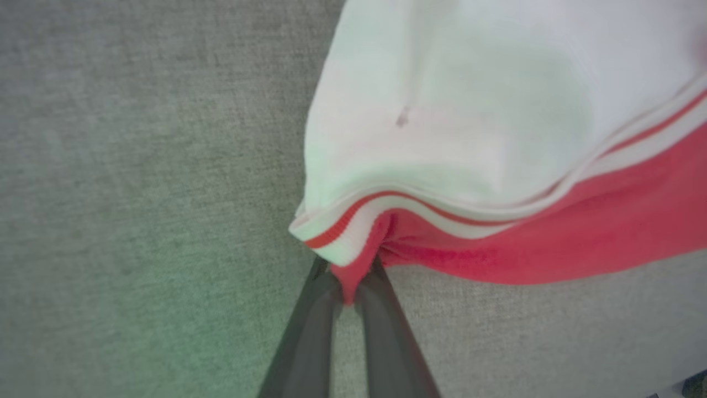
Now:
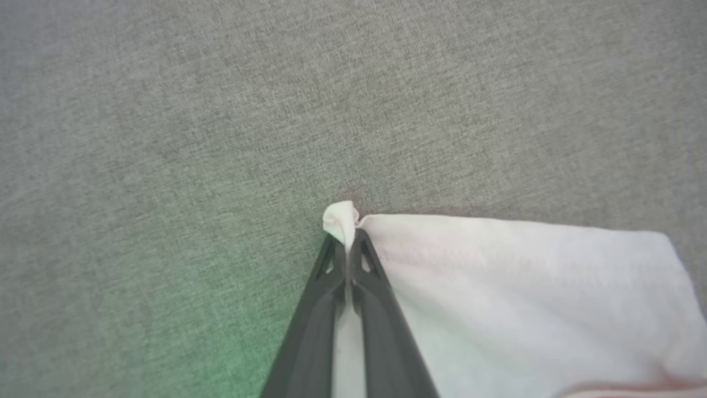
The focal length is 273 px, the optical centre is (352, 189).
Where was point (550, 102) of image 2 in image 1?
out of view
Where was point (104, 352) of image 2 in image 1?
out of view
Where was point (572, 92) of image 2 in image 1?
out of view
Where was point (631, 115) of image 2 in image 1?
out of view
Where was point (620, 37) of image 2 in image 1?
out of view
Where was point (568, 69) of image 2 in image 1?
out of view
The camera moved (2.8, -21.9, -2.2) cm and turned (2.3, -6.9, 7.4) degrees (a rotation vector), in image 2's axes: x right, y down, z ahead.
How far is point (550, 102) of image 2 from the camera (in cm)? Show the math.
In image 1: out of view, so can't triangulate
Depth ≈ 10.3 cm
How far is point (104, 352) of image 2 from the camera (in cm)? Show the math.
In image 1: out of view, so can't triangulate
Depth ≈ 9.7 cm
